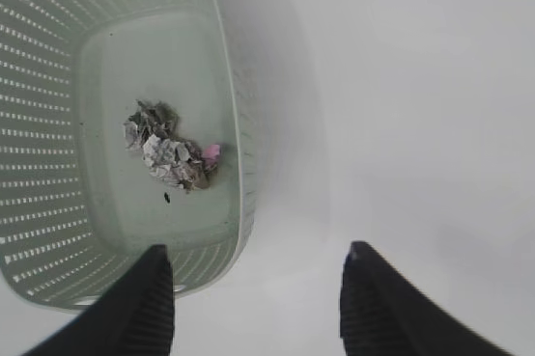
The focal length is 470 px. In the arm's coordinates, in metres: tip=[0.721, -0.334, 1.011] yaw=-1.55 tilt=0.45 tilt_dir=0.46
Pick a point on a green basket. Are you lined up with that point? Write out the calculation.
Green basket: at (6, 137)
Where the gripper would land: (310, 187)
Gap right in the picture ~ -0.188 m
Gap up in the picture ~ 0.036 m
Picture right, in the arm's axes = (cos(yaw), sin(yaw)) = (cos(-1.55), sin(-1.55)) = (0.021, -1.000)
Picture up, in the arm's axes = (-sin(yaw), cos(yaw)) = (1.000, 0.021)
Move = gap right * picture right + gap up * picture up = -0.188 * (0.021, -1.000) + 0.036 * (1.000, 0.021) = (0.032, 0.189) m
New position = tip + move = (0.721, -0.334) + (0.032, 0.189) = (0.753, -0.145) m
Distance to move = sqrt(0.032**2 + 0.189**2) = 0.192 m
Lined up (within 0.02 m)? 0.192 >= 0.02, so no
